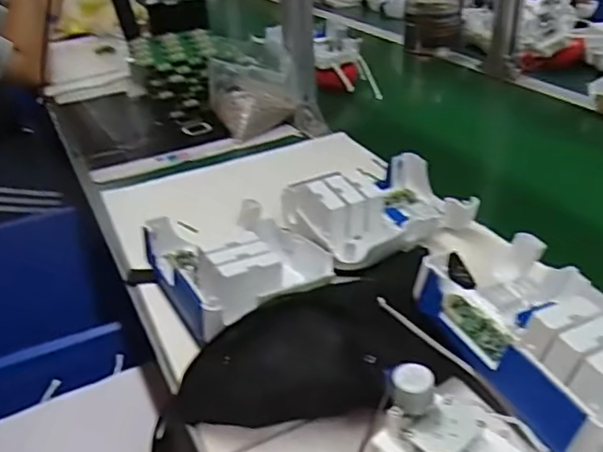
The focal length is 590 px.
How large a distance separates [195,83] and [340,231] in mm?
504

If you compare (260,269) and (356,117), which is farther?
(356,117)

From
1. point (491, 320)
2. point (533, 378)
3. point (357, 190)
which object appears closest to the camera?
point (533, 378)

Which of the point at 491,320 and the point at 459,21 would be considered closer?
the point at 491,320

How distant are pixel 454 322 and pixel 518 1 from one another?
2.697 feet

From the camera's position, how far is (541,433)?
41.1 cm

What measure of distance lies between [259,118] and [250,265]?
18.80 inches

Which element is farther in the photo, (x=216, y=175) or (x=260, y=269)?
(x=216, y=175)

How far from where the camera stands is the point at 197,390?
1.580 feet

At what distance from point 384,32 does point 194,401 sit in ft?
4.438

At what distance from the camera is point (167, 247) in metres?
0.646

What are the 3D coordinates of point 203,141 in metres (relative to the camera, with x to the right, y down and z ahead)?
(-0.161, -0.138, 0.973)

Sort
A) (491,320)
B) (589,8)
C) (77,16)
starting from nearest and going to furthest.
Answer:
(491,320) < (589,8) < (77,16)

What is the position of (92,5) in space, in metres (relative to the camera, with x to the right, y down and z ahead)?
(-0.588, -0.619, 1.666)

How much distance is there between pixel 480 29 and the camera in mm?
1310

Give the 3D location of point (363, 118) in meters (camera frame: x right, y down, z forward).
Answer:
(0.117, -0.204, 1.127)

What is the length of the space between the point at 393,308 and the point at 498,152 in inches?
36.18

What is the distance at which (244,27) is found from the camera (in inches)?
95.19

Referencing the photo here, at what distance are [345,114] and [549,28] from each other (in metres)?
0.459

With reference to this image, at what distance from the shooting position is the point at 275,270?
55.1 centimetres

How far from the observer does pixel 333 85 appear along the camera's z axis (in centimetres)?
109.5

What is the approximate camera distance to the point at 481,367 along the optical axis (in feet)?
1.499

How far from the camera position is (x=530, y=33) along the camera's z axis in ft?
4.031
